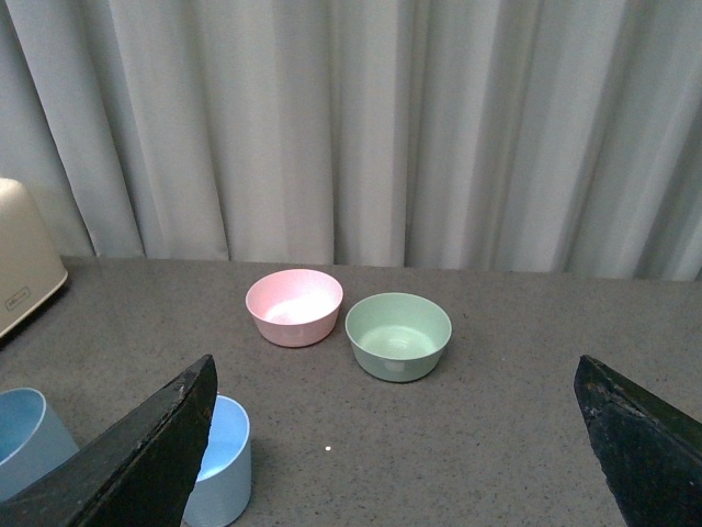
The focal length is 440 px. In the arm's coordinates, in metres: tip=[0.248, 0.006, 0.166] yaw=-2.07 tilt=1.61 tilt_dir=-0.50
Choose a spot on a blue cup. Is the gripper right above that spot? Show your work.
Blue cup: at (37, 444)
Spot straight below the gripper: below the image
Offset right in the image: about -0.233 m
Offset up in the image: about 0.133 m
Image right, in the arm's axes = (cos(yaw), sin(yaw)) = (cos(-2.07), sin(-2.07)) = (-0.479, -0.878)
Image up, in the arm's axes = (-sin(yaw), cos(yaw)) = (0.878, -0.479)
Move = offset right * image right + offset up * image up = -0.233 * (-0.479, -0.878) + 0.133 * (0.878, -0.479) = (0.228, 0.141) m
New position = tip + move = (0.248, 0.006) + (0.228, 0.141) = (0.476, 0.147) m
Length of the move = sqrt(0.228^2 + 0.141^2) = 0.268 m
Lined up (within 0.02 m)? 0.268 >= 0.02, so no
